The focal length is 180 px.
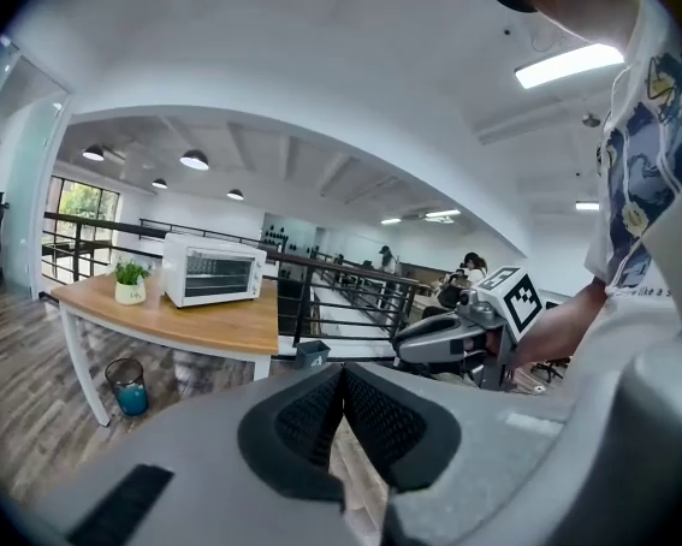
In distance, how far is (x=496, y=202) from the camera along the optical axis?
7.758 feet

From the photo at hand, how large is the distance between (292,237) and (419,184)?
5382 mm

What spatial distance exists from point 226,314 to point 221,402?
809mm

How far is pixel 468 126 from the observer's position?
6.502 ft

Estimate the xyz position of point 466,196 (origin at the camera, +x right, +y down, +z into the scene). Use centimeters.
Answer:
(174.5, -106.6, 211.1)

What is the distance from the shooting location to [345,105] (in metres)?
1.457

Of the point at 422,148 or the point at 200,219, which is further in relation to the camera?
the point at 200,219

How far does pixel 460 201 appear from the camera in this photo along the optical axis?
2.079 metres

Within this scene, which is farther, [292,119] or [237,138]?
[237,138]

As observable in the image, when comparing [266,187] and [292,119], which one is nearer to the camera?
[292,119]

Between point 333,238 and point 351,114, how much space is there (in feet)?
15.629

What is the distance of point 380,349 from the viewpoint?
7.143ft

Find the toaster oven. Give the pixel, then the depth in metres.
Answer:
(213,271), 0.697 metres

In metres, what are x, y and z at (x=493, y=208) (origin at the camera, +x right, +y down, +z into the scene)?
(2.512, -1.054, 2.349)

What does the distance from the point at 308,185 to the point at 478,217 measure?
16.411ft

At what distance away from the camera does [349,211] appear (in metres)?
6.202

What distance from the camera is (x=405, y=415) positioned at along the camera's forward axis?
0.059 m

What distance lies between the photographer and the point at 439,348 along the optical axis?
181 mm
